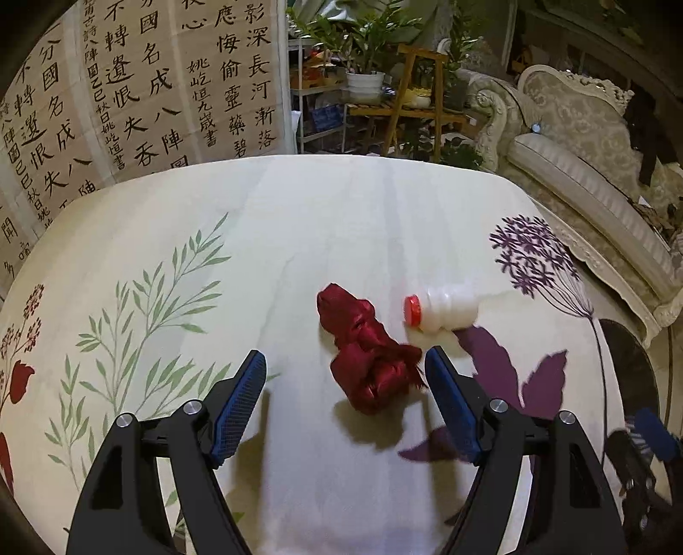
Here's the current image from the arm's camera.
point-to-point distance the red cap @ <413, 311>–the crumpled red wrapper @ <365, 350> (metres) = 0.039
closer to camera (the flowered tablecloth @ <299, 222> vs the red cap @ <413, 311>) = red cap
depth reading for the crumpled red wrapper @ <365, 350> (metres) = 0.110
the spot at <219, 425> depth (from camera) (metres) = 0.067
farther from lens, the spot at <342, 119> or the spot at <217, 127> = spot at <342, 119>
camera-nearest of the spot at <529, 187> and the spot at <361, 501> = spot at <361, 501>
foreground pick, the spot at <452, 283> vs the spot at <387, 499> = spot at <387, 499>
